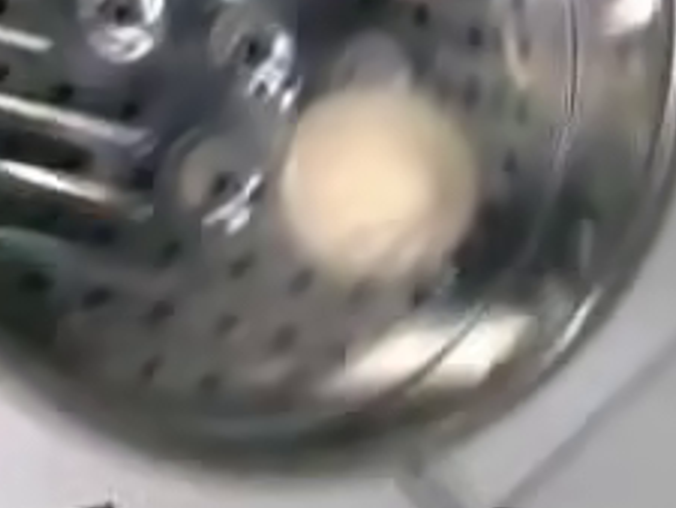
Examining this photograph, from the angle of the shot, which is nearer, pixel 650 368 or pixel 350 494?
pixel 350 494

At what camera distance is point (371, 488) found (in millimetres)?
563

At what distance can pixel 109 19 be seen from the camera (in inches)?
14.31

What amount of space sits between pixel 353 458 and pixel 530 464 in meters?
0.27

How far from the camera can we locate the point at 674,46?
369mm

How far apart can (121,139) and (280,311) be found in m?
0.09

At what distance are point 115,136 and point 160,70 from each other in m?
0.03

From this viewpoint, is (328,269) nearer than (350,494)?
Yes

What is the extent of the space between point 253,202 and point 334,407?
8.6 centimetres

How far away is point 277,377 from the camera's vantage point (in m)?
0.39

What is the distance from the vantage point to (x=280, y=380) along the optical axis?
1.264ft

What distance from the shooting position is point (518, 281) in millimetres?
401

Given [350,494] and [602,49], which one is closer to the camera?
[602,49]

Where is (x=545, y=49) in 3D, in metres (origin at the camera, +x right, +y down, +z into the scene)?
(0.086, -0.086, 0.427)

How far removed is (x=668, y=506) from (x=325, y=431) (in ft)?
1.16

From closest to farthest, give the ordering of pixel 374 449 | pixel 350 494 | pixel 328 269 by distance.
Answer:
pixel 374 449 → pixel 328 269 → pixel 350 494

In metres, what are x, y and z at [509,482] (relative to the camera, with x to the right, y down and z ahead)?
(0.101, 0.137, 0.595)

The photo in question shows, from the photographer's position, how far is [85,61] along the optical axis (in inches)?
14.22

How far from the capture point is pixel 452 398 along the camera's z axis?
362mm

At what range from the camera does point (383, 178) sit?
1.189 ft

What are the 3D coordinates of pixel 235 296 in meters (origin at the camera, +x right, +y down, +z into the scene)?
(-0.041, 0.017, 0.384)

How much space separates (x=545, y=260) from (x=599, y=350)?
0.796 ft

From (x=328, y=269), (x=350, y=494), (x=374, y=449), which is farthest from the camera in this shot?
(x=350, y=494)
